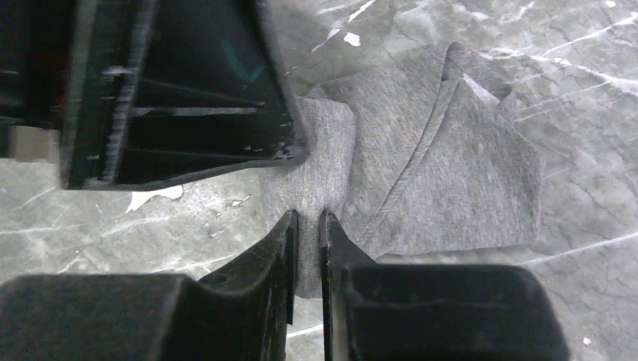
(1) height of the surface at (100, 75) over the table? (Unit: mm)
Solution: ~107mm
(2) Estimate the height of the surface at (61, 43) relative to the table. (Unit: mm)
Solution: ~86mm
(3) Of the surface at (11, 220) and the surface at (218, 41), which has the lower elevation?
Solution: The surface at (11, 220)
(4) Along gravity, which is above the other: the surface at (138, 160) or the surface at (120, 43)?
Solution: The surface at (120, 43)
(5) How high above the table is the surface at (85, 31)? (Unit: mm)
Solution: ~112mm
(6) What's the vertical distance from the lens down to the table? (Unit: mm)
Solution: ~173mm
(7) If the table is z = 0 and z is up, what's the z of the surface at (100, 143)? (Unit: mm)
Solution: ~98mm
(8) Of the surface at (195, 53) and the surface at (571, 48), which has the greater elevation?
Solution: The surface at (195, 53)
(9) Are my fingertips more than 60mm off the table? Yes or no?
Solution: No
